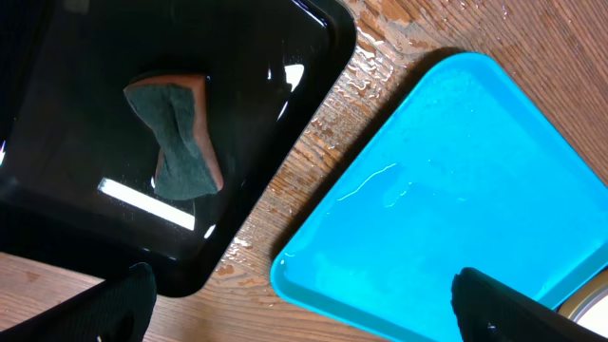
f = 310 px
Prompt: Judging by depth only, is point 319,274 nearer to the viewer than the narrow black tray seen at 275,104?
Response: No

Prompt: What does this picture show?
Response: A black tray holding a sponge with a dark green side sits next to a bright blue tray on a wet wooden surface, with dark gripper fingers at the bottom and part of a round white object at the lower right.

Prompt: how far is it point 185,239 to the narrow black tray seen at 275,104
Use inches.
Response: About 6.0 inches

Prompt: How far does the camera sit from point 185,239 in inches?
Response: About 11.4 inches

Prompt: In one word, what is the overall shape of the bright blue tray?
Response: Rectangular

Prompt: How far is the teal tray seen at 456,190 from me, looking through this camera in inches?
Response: About 12.8 inches

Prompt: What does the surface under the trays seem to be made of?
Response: It seems to be made of wood, with a visible grain.

